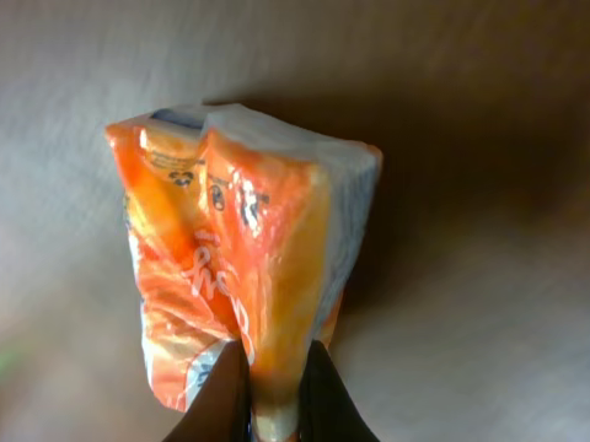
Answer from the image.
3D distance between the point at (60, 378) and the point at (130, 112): 145 mm
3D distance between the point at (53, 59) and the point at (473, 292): 124 mm
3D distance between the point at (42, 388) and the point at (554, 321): 223 mm
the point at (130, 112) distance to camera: 103 mm
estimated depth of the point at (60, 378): 180 mm
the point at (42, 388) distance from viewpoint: 194 mm
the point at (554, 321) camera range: 76 mm
